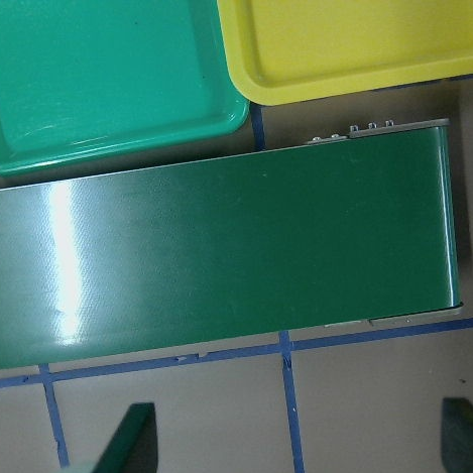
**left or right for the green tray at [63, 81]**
left

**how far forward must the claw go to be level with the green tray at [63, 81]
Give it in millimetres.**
286

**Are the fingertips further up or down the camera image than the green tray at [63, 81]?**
down

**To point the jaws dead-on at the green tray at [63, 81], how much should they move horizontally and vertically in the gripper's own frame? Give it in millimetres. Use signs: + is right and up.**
(-193, 173)

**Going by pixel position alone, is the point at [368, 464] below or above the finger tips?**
below

